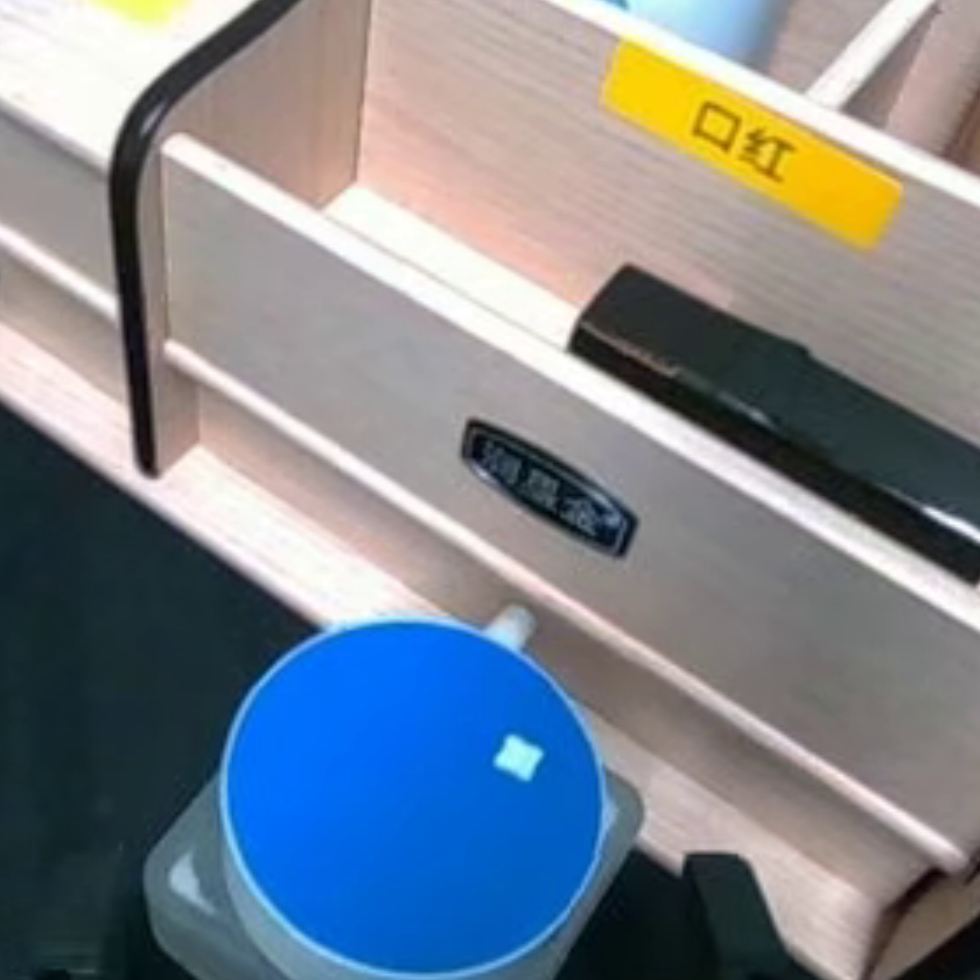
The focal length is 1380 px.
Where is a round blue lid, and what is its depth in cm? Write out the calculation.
Position in the image: (411, 778)
Endpoints: (222, 798), (603, 798)
Size in the image = 603 − 222 = 381 px
Physical size ≈ 5.3 cm
Depth = focal length × physical size / size in the image = 1380 × 5.3 / 381 = 19.2 cm
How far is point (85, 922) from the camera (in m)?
0.151
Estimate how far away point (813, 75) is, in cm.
26.6
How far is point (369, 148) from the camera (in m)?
0.270
